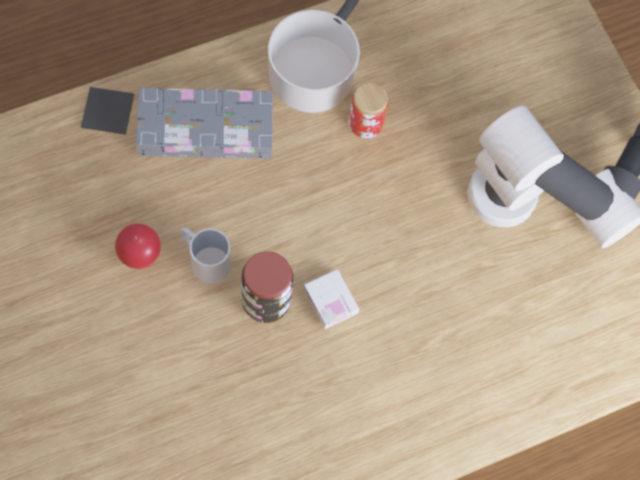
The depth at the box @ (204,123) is 7.7 ft.
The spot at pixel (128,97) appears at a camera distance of 7.9 ft.
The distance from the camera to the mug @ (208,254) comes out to 7.6 ft.
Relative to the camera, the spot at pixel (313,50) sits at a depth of 8.1 ft.
